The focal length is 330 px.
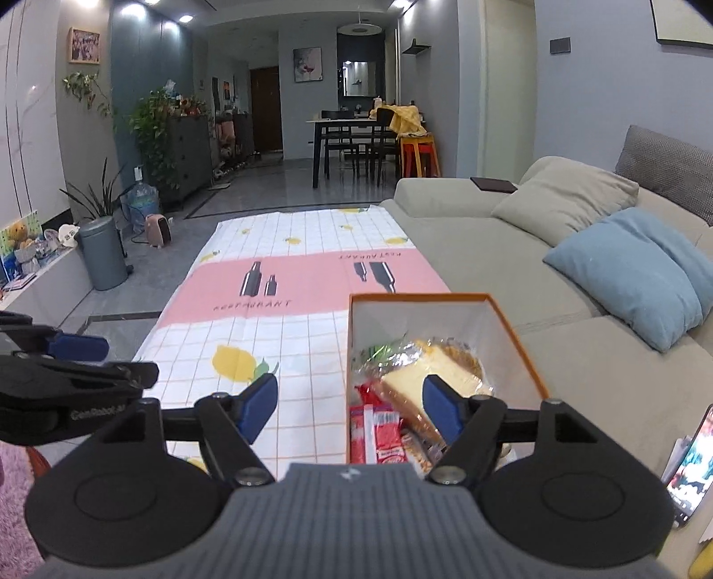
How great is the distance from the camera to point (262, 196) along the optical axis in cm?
320.1

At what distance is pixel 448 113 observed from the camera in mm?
2541

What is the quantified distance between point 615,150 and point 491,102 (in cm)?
167.2

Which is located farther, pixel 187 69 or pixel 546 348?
pixel 187 69

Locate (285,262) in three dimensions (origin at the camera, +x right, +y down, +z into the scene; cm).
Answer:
(-17.2, -10.0, 85.2)

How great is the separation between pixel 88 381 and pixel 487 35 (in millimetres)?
3161

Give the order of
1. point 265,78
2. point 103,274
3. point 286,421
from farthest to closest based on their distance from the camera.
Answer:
point 265,78 > point 103,274 > point 286,421

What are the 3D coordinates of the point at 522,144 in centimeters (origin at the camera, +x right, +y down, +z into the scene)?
(149.1, -137.6, 243.1)

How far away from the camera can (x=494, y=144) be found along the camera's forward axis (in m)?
2.463

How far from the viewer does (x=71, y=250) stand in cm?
138.8

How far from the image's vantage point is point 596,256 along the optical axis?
63.5 centimetres

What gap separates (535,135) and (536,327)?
1.541 metres

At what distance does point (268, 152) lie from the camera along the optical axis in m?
5.446

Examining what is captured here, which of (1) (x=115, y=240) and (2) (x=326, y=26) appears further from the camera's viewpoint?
(2) (x=326, y=26)

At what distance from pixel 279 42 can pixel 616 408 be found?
18.756ft

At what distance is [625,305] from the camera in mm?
532

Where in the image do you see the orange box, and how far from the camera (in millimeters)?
[512, 332], 393 millimeters

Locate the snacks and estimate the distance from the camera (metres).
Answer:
[414,382], 0.396 metres

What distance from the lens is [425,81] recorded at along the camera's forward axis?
2.883m
